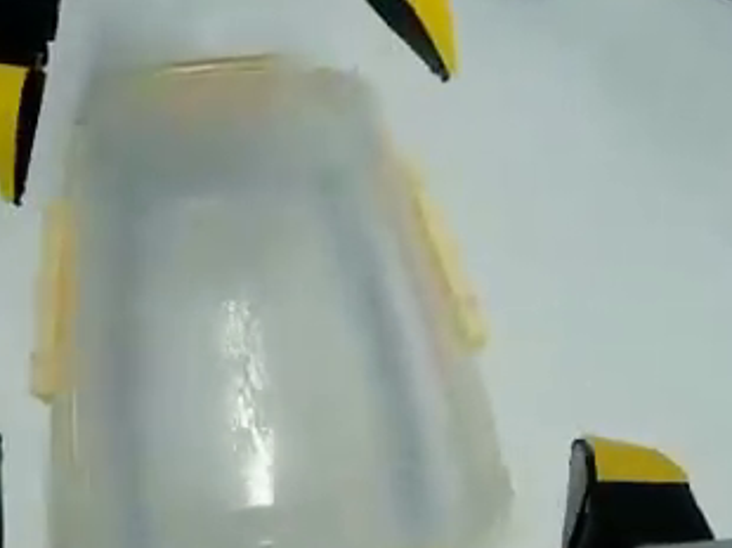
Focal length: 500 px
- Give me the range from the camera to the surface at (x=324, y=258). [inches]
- 9 in
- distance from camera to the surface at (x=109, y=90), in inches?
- 10 in
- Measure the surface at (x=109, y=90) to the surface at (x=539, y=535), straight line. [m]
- 0.32 m
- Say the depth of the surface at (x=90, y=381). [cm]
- 17 cm
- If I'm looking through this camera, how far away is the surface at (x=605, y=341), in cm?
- 23 cm
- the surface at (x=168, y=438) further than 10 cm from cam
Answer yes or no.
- Yes
